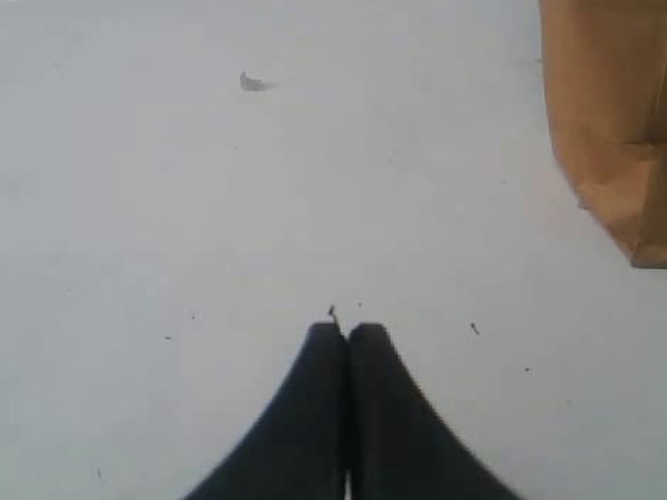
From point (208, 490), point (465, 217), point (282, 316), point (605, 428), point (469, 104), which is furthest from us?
point (469, 104)

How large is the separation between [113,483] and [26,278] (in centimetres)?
14.0

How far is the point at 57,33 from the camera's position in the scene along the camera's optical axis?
2.059ft

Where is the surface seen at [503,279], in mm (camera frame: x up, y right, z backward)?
(-15, 86, -355)

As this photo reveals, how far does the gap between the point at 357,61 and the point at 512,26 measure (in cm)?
15.4

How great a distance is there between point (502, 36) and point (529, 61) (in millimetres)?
55

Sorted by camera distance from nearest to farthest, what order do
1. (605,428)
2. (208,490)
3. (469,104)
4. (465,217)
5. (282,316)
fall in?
(208,490), (605,428), (282,316), (465,217), (469,104)

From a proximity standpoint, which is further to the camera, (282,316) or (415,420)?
(282,316)

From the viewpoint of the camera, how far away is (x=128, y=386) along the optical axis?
1.020ft

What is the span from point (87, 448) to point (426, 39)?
437 mm

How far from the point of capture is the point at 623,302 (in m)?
0.34

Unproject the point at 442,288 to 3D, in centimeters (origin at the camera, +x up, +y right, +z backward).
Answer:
(-1.9, 5.4, -35.1)

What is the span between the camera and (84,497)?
0.27 metres

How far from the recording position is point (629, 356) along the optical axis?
314mm

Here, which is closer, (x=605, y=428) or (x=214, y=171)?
(x=605, y=428)

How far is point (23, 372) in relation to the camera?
1.047 feet

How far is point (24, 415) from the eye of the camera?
0.30m

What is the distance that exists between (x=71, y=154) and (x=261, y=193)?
139 millimetres

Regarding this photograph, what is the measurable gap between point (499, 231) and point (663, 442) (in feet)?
0.45

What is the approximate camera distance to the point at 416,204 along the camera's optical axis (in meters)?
0.41

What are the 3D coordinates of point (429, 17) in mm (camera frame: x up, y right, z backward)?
(213, 89, -629)

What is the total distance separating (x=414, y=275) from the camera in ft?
1.18

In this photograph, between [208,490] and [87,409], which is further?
[87,409]
